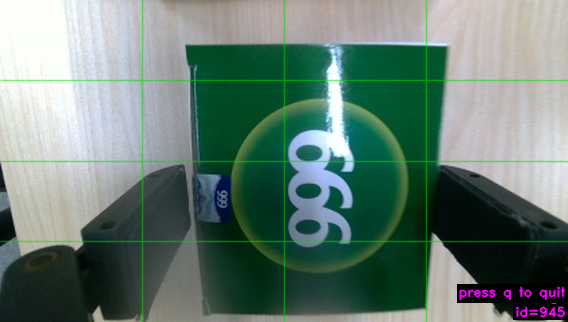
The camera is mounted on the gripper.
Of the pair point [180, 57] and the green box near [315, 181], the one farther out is point [180, 57].
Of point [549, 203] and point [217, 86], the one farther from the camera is point [549, 203].
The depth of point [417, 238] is 8.6 cm.
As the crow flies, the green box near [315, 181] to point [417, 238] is 3.6 cm.
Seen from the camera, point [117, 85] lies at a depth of 15.4 cm.
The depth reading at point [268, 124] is 7.8 cm.
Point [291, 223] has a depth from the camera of 8.3 cm.
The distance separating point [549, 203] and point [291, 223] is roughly 17.3 cm.
